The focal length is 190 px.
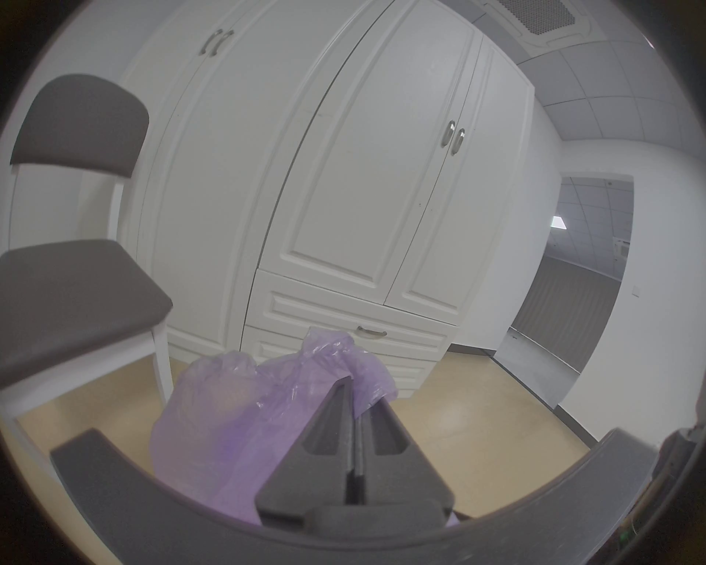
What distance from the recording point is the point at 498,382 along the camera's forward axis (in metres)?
1.309

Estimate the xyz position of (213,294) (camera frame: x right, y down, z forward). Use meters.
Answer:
(-0.405, 0.033, 0.475)

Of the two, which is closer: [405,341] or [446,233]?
[446,233]

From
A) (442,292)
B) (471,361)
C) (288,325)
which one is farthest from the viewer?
(471,361)

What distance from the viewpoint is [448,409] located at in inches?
33.20

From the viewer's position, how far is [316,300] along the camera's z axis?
21.72 inches

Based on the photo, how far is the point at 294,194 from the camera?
1.465ft

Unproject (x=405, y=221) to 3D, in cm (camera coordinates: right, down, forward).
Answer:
(15.5, -18.4, 54.1)

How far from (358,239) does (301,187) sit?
208 mm

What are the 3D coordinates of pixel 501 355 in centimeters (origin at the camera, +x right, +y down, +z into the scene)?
(196.4, 96.0, 203.1)

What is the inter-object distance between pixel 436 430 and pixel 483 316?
1.335 meters

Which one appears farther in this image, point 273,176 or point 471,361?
point 471,361

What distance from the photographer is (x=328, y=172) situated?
447mm

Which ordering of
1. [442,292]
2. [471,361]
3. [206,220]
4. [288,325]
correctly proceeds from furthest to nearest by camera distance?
[471,361], [442,292], [288,325], [206,220]

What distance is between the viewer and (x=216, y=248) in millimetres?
439

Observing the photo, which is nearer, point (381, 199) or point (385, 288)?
point (381, 199)

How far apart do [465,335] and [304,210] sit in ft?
5.906

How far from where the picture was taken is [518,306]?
70.54 inches

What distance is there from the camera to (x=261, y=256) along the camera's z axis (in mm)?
478

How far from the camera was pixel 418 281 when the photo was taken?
2.034 feet

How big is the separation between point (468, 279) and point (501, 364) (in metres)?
1.904

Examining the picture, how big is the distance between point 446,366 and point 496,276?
36.81 inches

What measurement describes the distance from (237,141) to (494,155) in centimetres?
85.0
